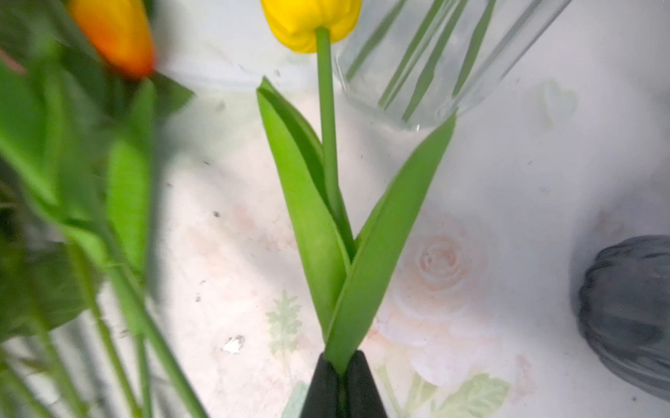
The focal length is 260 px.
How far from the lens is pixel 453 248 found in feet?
0.619

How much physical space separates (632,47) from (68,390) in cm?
48.5

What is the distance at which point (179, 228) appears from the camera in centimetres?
15.6

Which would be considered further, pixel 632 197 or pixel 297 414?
pixel 632 197

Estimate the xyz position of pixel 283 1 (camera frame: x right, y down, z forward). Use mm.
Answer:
(-15, -57, 77)

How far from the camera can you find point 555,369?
195mm

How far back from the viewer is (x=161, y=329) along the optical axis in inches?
5.88

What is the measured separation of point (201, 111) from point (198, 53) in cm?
3.6

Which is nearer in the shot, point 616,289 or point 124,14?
point 124,14

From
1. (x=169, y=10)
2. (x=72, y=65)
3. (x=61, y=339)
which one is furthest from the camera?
(x=169, y=10)

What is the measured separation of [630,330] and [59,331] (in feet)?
1.173

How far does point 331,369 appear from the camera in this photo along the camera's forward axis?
82 millimetres

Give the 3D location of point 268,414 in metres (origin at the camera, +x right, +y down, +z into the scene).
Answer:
(-0.041, 0.118, 0.155)

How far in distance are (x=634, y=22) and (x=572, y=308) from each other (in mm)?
254

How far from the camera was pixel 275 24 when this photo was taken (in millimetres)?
84

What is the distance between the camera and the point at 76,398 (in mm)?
137

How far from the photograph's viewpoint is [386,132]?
187 millimetres

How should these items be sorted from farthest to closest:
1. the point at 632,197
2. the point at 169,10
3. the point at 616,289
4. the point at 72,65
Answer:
1. the point at 632,197
2. the point at 616,289
3. the point at 169,10
4. the point at 72,65

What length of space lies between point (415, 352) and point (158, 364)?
16.2 centimetres

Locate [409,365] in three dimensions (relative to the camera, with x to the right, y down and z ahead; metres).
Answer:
(0.051, 0.101, 0.174)

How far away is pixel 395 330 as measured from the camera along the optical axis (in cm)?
17.5

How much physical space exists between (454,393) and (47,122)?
10.61 inches
